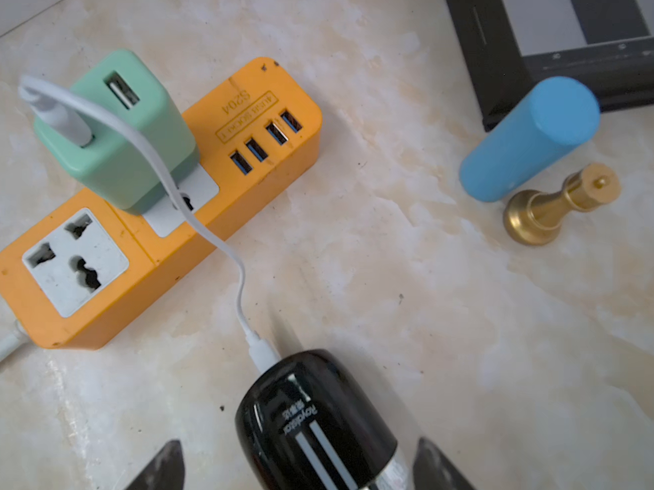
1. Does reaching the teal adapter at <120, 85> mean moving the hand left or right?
left
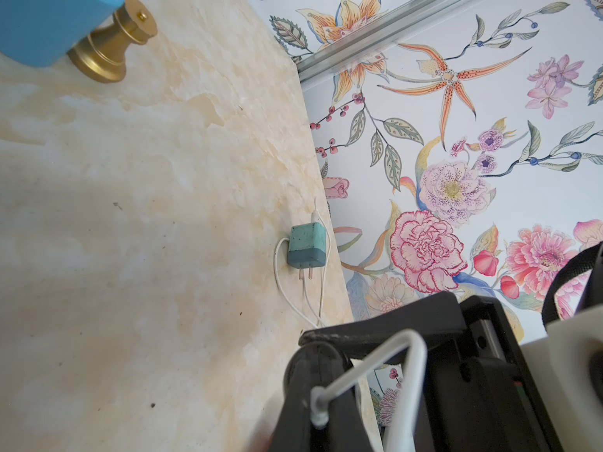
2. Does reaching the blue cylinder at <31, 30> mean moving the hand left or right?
left
